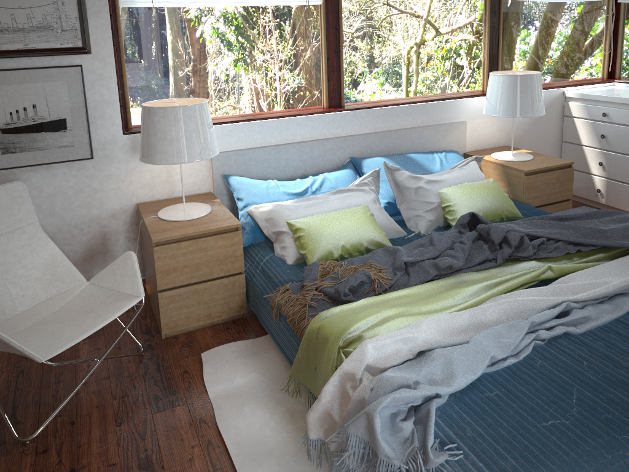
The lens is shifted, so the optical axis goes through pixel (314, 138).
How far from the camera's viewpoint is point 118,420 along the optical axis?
205cm

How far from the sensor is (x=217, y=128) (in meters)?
3.16

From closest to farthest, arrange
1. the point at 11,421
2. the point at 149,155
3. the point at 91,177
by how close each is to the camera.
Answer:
the point at 11,421 < the point at 149,155 < the point at 91,177

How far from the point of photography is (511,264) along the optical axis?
240cm

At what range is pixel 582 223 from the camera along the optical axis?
2.67m

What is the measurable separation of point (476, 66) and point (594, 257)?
6.32ft

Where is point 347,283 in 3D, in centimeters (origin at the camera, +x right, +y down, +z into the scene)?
(14, 60, 223)

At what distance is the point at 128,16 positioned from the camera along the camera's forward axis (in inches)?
118

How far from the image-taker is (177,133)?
2.58 meters

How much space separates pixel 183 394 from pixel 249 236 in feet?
2.98

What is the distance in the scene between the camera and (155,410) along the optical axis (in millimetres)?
2097

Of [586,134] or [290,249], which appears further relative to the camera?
[586,134]

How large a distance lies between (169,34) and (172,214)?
104 cm

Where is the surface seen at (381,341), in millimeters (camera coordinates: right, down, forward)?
(222, 675, 1785)

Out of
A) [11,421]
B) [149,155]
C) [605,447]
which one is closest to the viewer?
[605,447]

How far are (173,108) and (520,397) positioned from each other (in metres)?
1.86

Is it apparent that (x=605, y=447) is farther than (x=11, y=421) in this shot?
No

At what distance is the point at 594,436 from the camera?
1.49 metres

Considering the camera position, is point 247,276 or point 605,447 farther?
point 247,276

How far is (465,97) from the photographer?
3.91 metres

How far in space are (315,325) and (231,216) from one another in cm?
90

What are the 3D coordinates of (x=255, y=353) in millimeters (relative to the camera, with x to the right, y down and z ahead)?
(-265, 969, 2423)

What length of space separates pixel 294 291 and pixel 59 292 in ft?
3.58
